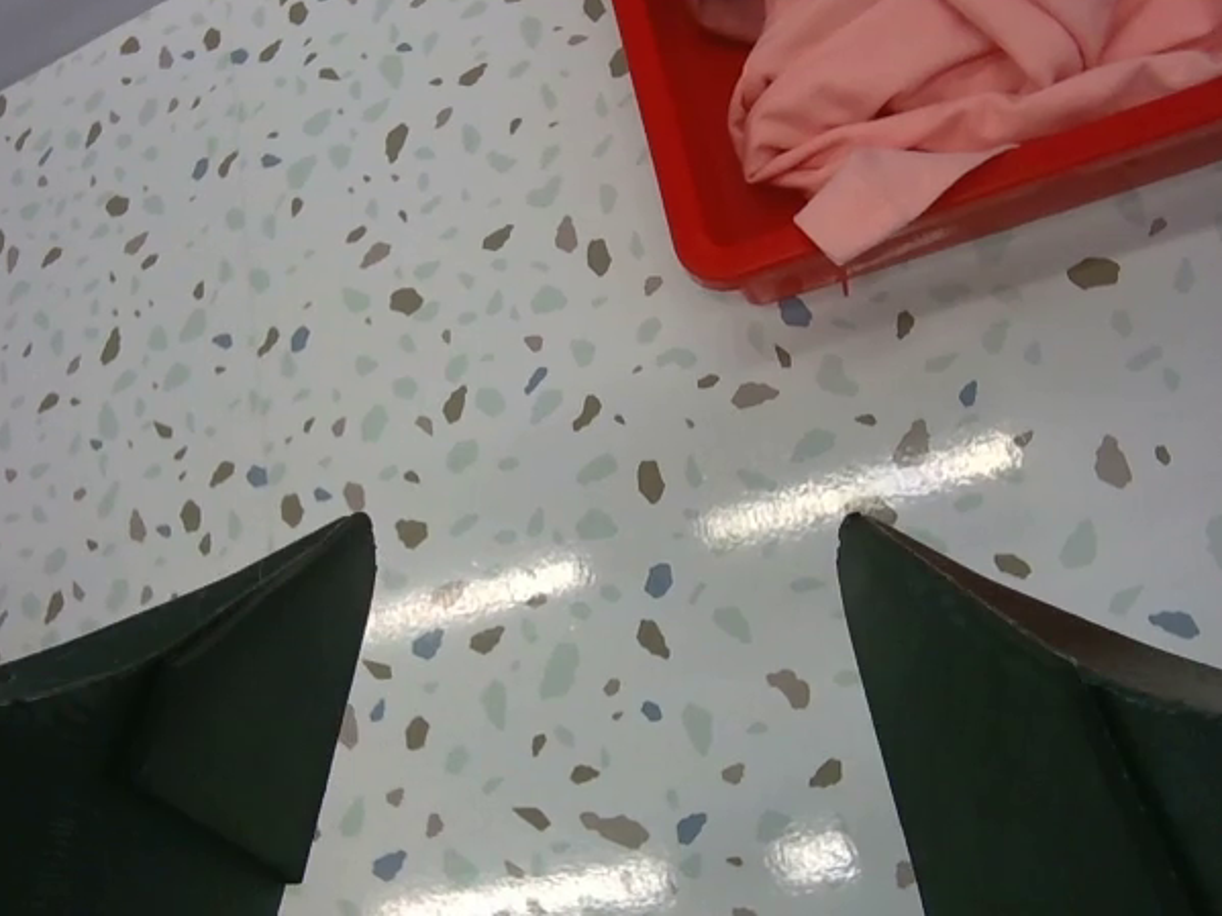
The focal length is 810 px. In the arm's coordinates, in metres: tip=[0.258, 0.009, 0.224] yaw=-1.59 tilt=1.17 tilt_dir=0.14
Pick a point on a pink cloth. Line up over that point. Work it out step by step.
Pink cloth: pixel (910, 58)
Spot straight below the gripper: (779, 604)
Gap right in the picture ~ 0.072 m
Gap up in the picture ~ 0.204 m
Picture right, in the arm's axes = (cos(yaw), sin(yaw)) = (cos(-1.59), sin(-1.59)) = (-0.019, -1.000)
Picture up, in the arm's axes = (-sin(yaw), cos(yaw)) = (1.000, -0.019)
Move = gap right * picture right + gap up * picture up = 0.072 * (-0.019, -1.000) + 0.204 * (1.000, -0.019) = (0.203, -0.076) m
New position = tip + move = (0.258, 0.009) + (0.203, -0.076) = (0.461, -0.067) m
Distance to move = sqrt(0.203**2 + (-0.076)**2) = 0.217 m
Already lined up (within 0.02 m)? 0.217 >= 0.02, so no
